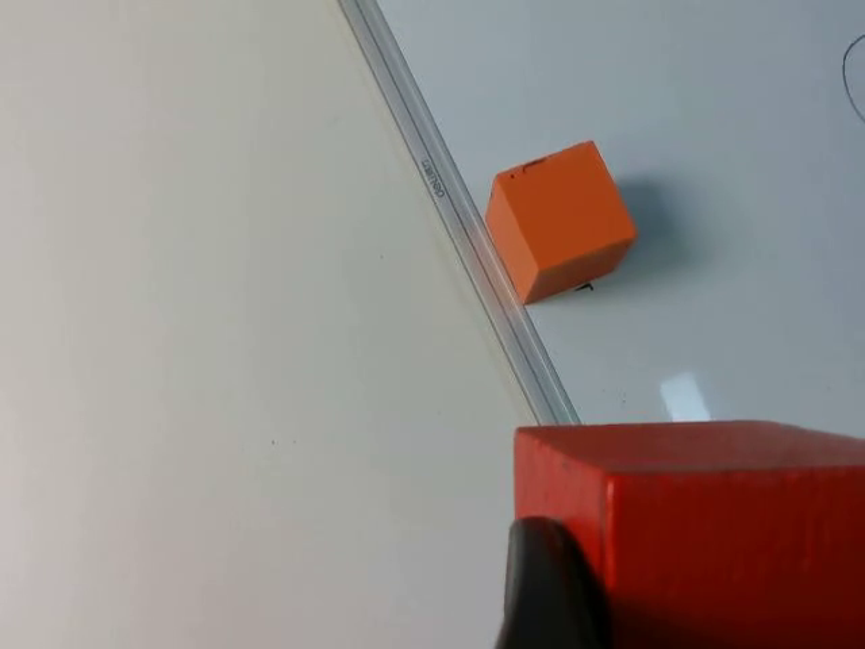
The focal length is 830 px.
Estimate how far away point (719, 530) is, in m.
0.10
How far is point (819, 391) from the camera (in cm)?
41.1
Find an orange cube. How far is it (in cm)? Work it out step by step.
Pixel: (560, 223)
Edges: (497, 248), (618, 193)
Span in the image = sqrt((618 - 497)^2 + (248 - 193)^2) = 133 px
Actual span ≈ 6.5 cm
Depth = focal length * actual span / span in the image = 830 * 6.5 / 133 = 40.6 cm
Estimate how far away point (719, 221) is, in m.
0.43
